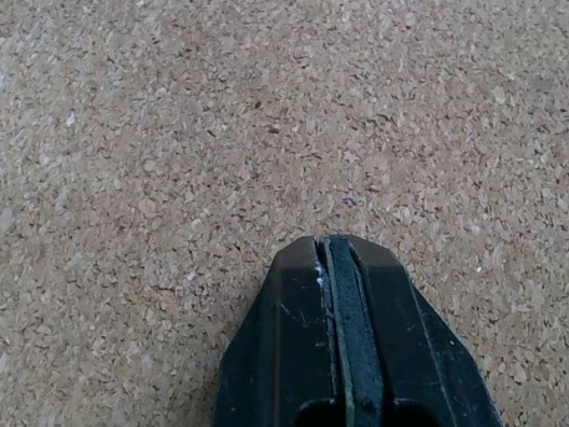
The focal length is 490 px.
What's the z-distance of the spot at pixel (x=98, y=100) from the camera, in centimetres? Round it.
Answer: about 12 centimetres
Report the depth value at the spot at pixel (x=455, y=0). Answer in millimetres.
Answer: about 130 millimetres
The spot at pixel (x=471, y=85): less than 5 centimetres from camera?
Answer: no
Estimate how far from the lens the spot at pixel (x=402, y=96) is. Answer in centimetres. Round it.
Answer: about 12 centimetres
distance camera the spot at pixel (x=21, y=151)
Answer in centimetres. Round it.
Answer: about 12 centimetres
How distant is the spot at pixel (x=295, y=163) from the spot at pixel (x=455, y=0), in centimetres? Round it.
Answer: about 6 centimetres
